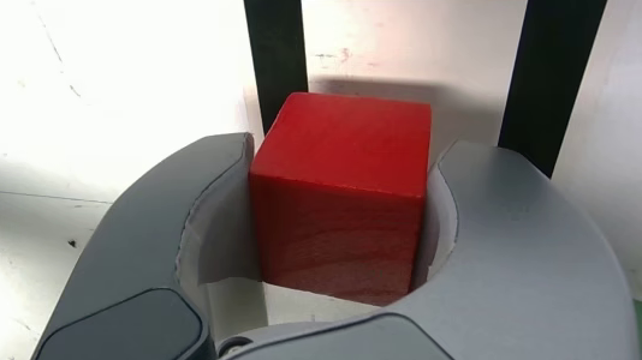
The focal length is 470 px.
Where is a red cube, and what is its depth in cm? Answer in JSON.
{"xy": [343, 196], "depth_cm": 10.2}
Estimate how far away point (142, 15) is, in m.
0.16
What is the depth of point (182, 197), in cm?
9.5
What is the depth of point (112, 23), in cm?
16.4
